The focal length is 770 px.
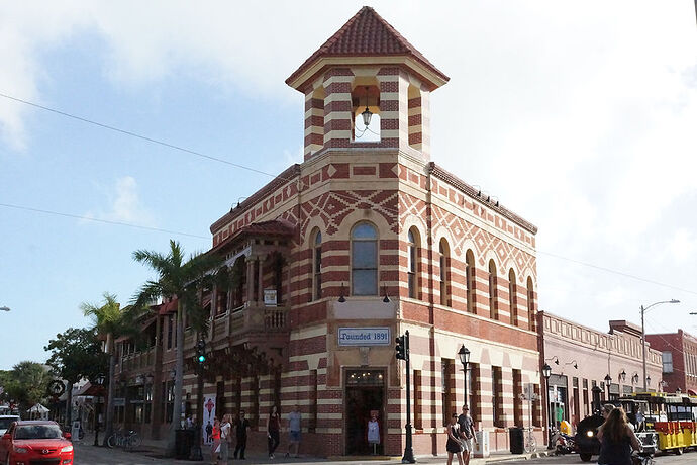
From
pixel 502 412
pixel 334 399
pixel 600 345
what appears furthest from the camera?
pixel 600 345

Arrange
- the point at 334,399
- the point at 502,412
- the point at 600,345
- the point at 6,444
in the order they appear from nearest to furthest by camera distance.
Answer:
the point at 6,444 → the point at 334,399 → the point at 502,412 → the point at 600,345

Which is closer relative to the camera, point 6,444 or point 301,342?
point 6,444

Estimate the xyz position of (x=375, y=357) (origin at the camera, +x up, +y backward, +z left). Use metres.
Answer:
(-4.24, -26.23, -0.91)

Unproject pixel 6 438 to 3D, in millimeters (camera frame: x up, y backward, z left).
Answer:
(-5685, -21328, 9457)

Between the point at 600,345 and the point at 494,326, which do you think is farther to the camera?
the point at 600,345

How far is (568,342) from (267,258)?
817 inches

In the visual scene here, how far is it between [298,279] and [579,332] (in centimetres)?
2341

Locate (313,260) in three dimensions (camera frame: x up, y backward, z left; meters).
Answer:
(-1.02, -28.42, 1.28)

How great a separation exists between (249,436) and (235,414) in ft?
6.97

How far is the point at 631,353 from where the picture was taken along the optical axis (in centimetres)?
5588

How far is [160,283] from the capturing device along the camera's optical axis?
96.4ft

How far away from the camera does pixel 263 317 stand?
28.6m

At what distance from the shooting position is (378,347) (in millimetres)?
26250

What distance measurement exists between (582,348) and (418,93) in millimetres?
23050

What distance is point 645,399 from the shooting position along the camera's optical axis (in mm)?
29578

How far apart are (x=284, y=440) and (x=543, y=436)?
1480cm

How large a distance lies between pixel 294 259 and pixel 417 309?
5.07 metres

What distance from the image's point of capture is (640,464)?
59.3 ft

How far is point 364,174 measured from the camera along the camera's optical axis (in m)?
27.4

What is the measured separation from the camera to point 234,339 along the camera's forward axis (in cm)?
2961

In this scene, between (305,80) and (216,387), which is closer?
(305,80)

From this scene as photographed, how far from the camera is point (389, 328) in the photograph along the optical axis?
86.5 feet
